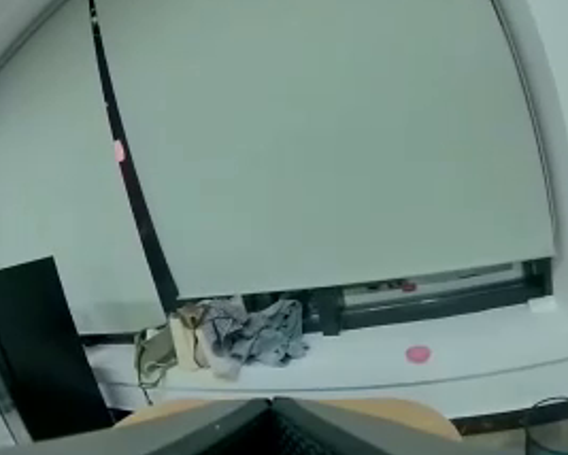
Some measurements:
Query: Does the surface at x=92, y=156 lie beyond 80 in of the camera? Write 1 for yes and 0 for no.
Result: 0
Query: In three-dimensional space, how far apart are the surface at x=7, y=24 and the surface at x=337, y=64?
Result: Approximately 83.5 in
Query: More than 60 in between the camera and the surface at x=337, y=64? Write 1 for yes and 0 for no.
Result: 0
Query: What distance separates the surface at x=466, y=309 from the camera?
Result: Approximately 46.2 in
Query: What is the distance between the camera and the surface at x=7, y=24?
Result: Approximately 57.2 in
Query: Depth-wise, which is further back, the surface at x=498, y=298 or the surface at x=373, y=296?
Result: The surface at x=373, y=296
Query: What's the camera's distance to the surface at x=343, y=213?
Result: Approximately 46.2 in
